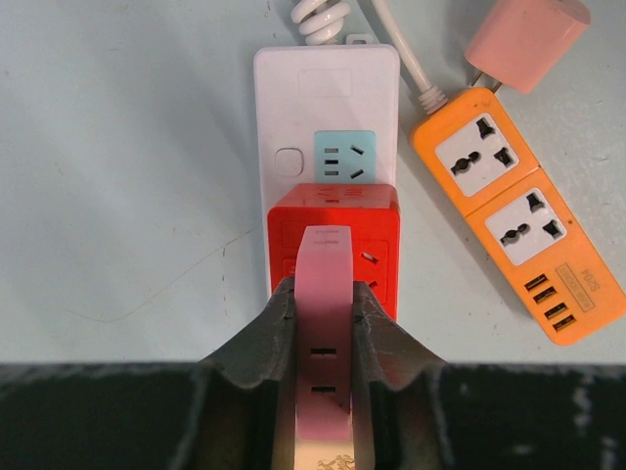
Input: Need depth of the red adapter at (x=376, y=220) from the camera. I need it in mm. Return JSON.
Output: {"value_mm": 181}
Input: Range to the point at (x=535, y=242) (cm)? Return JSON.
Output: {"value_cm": 23.0}
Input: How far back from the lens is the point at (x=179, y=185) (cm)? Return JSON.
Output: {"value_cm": 28.7}
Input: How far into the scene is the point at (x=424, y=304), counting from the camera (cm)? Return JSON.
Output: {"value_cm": 28.4}
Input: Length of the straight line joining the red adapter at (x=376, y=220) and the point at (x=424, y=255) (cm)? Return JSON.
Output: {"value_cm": 10.6}
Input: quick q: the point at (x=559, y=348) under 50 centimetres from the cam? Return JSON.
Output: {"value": true}
